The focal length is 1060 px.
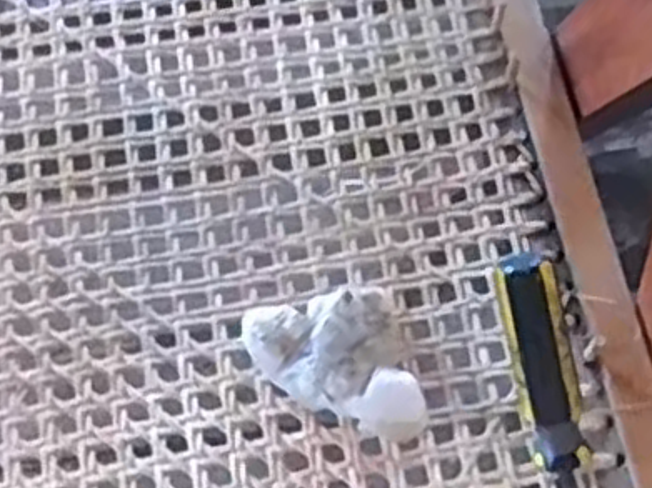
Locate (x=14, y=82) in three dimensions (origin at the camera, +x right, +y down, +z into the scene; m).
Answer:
(-0.148, -0.077, 0.501)

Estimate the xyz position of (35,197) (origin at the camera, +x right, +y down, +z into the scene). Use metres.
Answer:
(-0.131, -0.021, 0.479)

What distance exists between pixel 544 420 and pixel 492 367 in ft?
0.137

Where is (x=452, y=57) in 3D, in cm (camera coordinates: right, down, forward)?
(6.1, -9.0, 51.0)

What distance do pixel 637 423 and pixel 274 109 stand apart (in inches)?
8.42

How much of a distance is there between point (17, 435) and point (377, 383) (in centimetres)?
14.8

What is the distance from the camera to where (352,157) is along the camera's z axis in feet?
1.601

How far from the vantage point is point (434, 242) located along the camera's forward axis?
0.471 meters

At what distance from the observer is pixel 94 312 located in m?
0.456

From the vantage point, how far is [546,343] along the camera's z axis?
16.11 inches

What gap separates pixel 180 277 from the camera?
0.462m

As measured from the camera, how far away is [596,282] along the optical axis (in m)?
0.462

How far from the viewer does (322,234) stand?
0.472 meters

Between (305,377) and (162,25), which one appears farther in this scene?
(162,25)

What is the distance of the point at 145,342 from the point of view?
1.474 ft

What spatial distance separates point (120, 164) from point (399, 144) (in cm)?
12.8

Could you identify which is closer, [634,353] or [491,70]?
[634,353]

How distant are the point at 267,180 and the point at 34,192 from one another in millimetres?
105

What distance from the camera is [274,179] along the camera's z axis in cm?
48.2

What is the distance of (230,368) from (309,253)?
0.062 meters

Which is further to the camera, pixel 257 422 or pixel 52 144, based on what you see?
pixel 52 144
